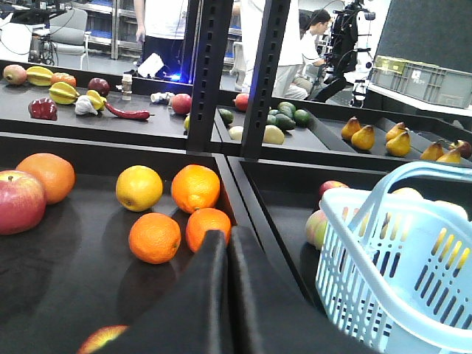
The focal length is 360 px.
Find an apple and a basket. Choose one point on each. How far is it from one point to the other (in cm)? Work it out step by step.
Apple: pixel (21, 201), depth ~ 53.0 cm
Basket: pixel (383, 296), depth ~ 32.6 cm
Gap in the image plane ~ 43.9 cm
Depth gap = 53.0 - 32.6 = 20.4 cm
Distance = sqrt(gap in the image plane**2 + depth gap**2) = sqrt(43.9**2 + 20.4**2) = 48.4 cm
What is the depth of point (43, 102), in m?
1.008
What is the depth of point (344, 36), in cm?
251.1
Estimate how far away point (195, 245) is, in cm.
56.0
